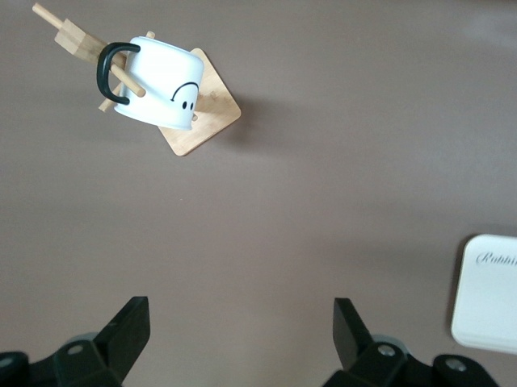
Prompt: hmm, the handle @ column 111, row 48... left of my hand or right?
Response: left

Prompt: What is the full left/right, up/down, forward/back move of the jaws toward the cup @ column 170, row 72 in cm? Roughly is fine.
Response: left: 9; up: 18; forward: 19

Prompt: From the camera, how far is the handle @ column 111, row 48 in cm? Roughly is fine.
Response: 31

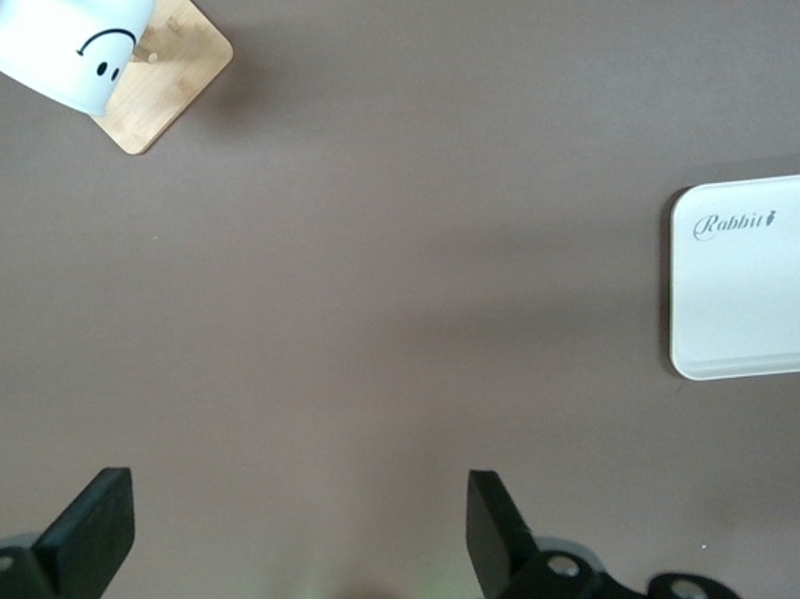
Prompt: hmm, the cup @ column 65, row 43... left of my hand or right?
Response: left

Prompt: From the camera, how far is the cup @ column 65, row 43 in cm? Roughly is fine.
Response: 32

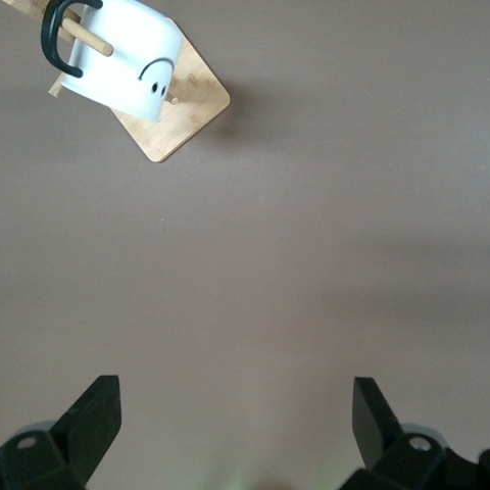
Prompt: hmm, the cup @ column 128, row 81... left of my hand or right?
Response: left

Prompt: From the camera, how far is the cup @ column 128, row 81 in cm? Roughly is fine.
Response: 34

